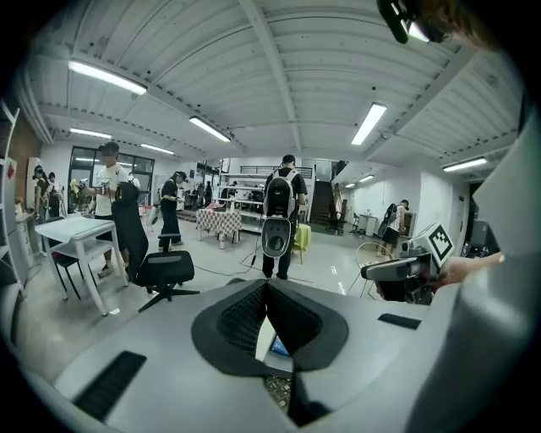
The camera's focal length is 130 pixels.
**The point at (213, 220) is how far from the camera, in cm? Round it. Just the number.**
252

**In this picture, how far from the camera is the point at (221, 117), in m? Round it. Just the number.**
2.34

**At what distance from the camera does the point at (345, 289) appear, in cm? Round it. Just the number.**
154

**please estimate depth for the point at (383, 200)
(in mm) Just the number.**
3711

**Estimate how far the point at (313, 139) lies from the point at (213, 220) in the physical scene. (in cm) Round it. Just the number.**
320

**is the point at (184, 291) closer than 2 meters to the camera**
yes

